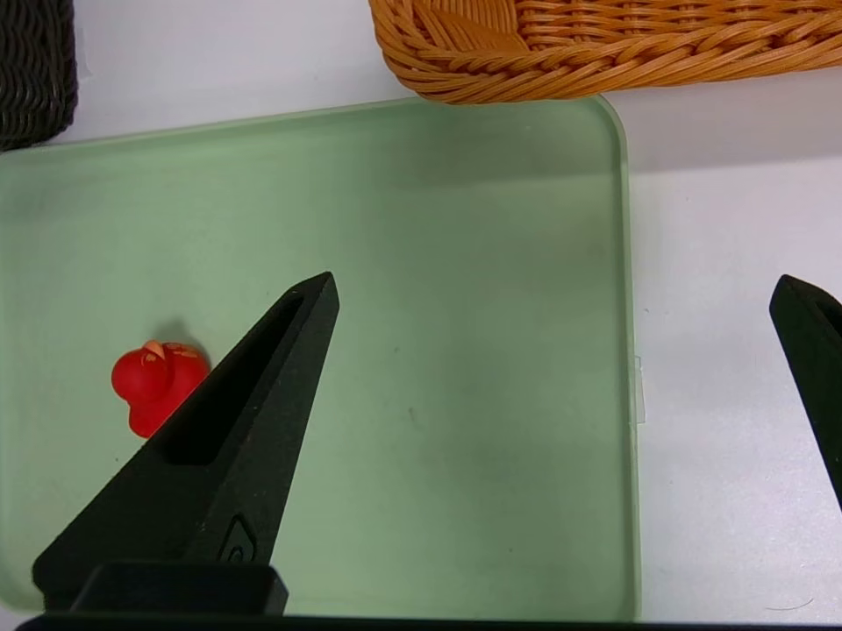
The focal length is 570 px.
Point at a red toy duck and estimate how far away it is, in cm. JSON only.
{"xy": [152, 384], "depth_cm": 28.0}
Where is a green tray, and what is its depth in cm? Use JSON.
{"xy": [463, 264], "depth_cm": 28.6}
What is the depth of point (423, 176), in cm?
29.3
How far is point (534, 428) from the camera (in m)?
0.273
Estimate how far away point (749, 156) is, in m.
0.261
